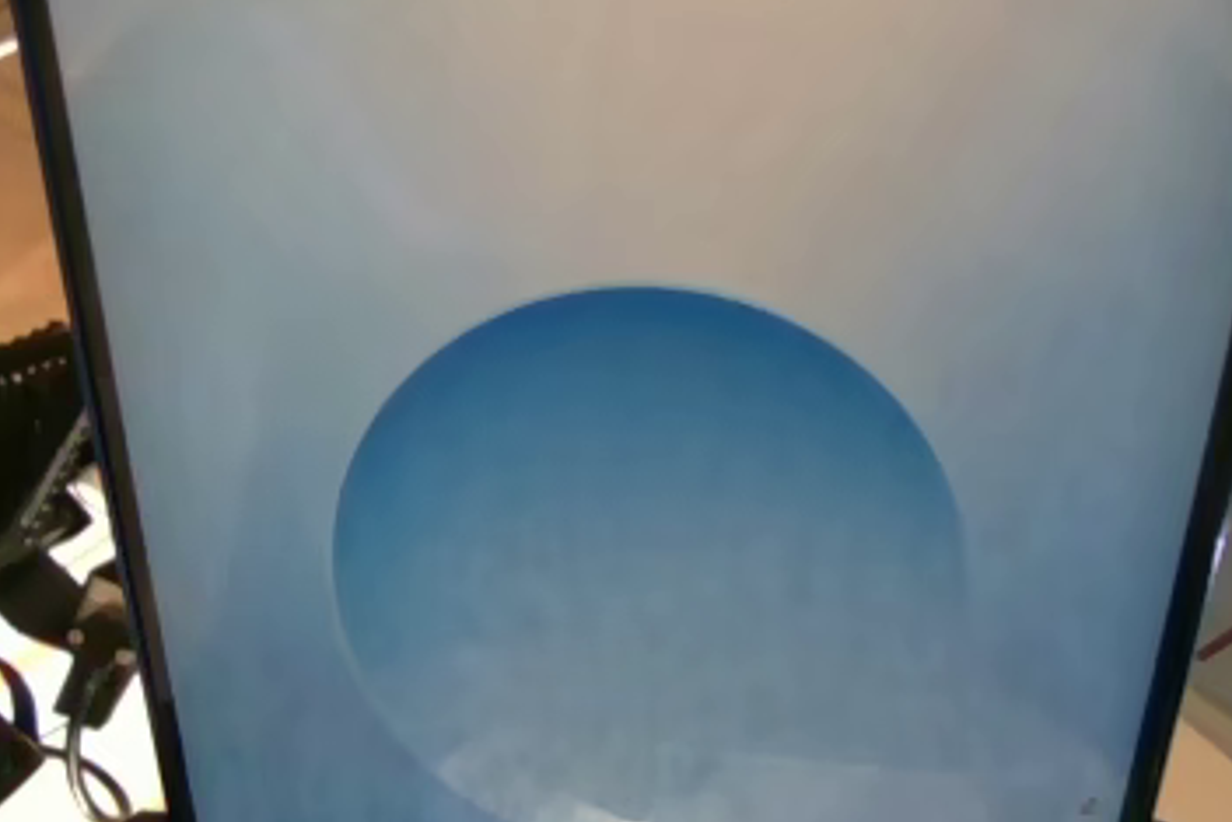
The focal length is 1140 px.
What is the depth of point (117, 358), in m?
0.08
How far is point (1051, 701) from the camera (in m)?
0.09
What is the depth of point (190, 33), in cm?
7.4
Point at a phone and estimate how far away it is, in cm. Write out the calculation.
Position in the image: (673, 194)
Endpoints: (110, 475), (1230, 475)
Size in the image = 1230 − 110 = 1120 px
True size ≈ 8.1 cm
Distance = focal length × true size / size in the image = 1140 × 8.1 / 1120 = 8.2 cm
